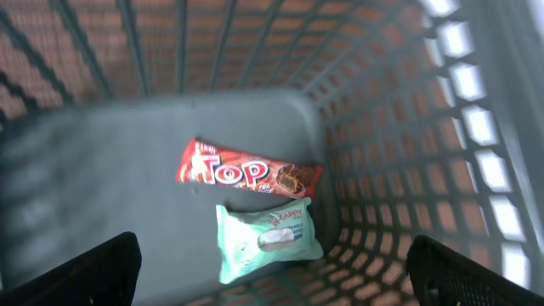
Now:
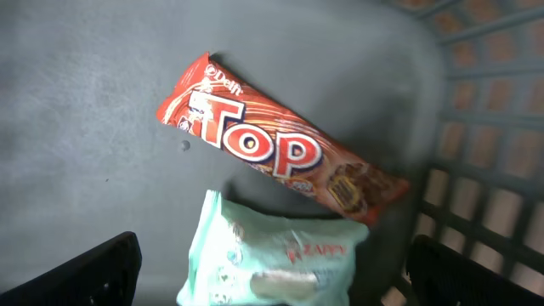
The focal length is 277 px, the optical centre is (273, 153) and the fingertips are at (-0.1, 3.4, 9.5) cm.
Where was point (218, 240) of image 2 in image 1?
[231, 229]
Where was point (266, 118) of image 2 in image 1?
[233, 159]
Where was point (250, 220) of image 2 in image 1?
[245, 215]
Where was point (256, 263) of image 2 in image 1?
[256, 232]
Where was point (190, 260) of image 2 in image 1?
[220, 249]
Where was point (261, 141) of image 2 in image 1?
[234, 171]
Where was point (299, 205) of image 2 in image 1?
[268, 201]
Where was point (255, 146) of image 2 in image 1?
[232, 174]
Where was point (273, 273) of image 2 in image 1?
[268, 235]
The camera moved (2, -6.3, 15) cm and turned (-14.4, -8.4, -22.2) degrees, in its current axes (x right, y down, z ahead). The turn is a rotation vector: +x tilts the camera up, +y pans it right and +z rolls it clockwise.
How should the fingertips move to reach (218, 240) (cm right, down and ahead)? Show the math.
In image 1: (231, 229)
Lens distortion: small
Corrected for the turn = (231, 229) rotated by (14.4, 8.4, 22.2) degrees = (260, 146)
Shift in y = 146 − 240 = -94 px
Pixels from centre = 146 − 153 = -7 px
Depth = (focal length × move down − pixels from centre × move ahead) ÷ shift = (277 × (-6.3) − (-7) × 15) ÷ (-94) = (-1745.1 − (-105)) ÷ (-94) = -1640.1 ÷ (-94) = 17.4 cm
Right of the camera = (x − centre x) × depth ÷ focal length = (218 − 273) × 17.4 ÷ 277 = -3.5 cm
Down from the camera = (y − centre y) × depth ÷ focal length = (240 − 153) × 17.4 ÷ 277 = 5.5 cm
From the fingertips = (right, down, depth) − fingertips = (-3.5, 5.5, 17.4) − (-0.1, 3.4, 9.5) = (-3.4, 2.1, 7.9) cm
Between the fingers? no
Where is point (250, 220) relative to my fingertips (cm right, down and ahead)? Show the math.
In image 1: (245, 215)
Lens distortion: small
Corrected for the turn = (245, 215) rotated by (14.4, 8.4, 22.2) degrees = (278, 139)
Shift in y = 139 − 220 = -81 px
Pixels from centre = 139 − 153 = -14 px
Depth = (focal length × move down − pixels from centre × move ahead) ÷ shift = (277 × (-6.3) − (-14) × 15) ÷ (-81) = (-1745.1 − (-210)) ÷ (-81) = -1535.1 ÷ (-81) = 19.0 cm
Right of the camera = (x − centre x) × depth ÷ focal length = (250 − 273) × 19.0 ÷ 277 = -1.6 cm
Down from the camera = (y − centre y) × depth ÷ focal length = (220 − 153) × 19.0 ÷ 277 = 4.6 cm
From the fingertips = (right, down, depth) − fingertips = (-1.6, 4.6, 19.0) − (-0.1, 3.4, 9.5) = (-1.5, 1.2, 9.5) cm
Between the fingers? no
